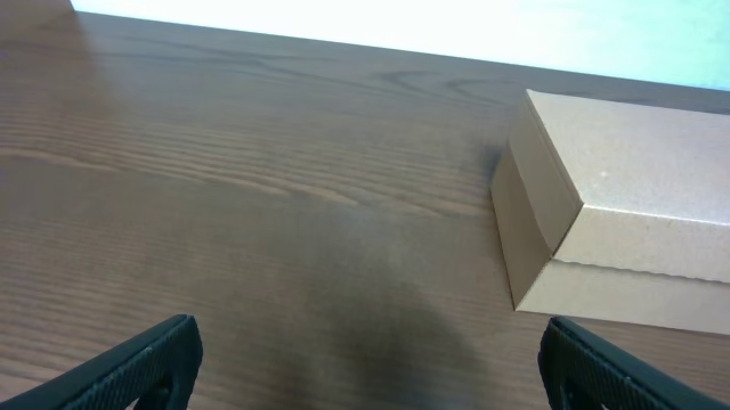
pixel x=250, y=267 further than 20 cm from cam
Write 1 for yes and 0 for no.
1

From the camera, how far is pixel x=699, y=210 (centimeters)?
19.0 cm

camera to pixel x=249, y=285 distance pls
Answer in centimeters.
25.9 cm

Judging by depth only, is pixel x=145, y=169 nearer to the viewer than pixel x=110, y=24? Write 1 for yes and 0 for no.
1

So how far away from us is pixel x=460, y=97 in this picture (centimeters)?
47.9 cm

At what distance from the camera does pixel x=215, y=162 appear (centimeters)?
35.1 cm

